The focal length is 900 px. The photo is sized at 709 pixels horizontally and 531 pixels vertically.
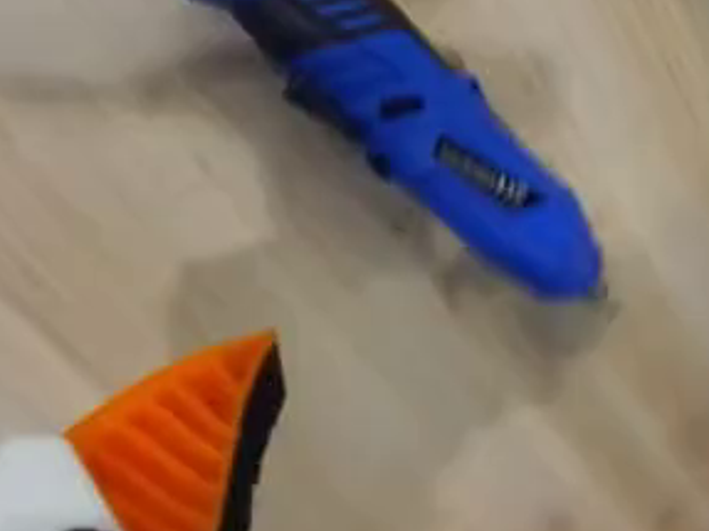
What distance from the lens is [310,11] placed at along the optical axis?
1.095 feet

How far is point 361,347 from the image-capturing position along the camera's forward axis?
0.404 metres

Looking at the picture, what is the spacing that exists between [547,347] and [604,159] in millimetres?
92

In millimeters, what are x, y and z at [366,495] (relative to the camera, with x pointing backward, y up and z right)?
(-419, -107, 6)

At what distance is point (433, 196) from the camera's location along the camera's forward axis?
1.165 feet

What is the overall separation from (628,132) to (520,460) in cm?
16.5

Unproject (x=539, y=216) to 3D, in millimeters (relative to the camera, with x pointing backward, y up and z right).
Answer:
(-360, 20, 75)

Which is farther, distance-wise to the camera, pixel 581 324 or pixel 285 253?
pixel 581 324

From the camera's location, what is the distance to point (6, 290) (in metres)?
0.372

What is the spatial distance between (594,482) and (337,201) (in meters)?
0.194

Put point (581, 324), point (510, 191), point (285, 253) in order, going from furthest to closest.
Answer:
point (581, 324), point (285, 253), point (510, 191)

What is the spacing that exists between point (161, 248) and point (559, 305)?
0.179 meters

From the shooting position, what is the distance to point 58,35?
356 mm

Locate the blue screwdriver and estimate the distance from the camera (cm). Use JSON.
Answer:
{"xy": [398, 100], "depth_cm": 34.4}

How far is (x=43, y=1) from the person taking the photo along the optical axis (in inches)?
13.88

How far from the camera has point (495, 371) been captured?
419 millimetres

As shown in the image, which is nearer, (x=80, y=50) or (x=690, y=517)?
(x=80, y=50)

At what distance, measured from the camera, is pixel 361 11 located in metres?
0.340
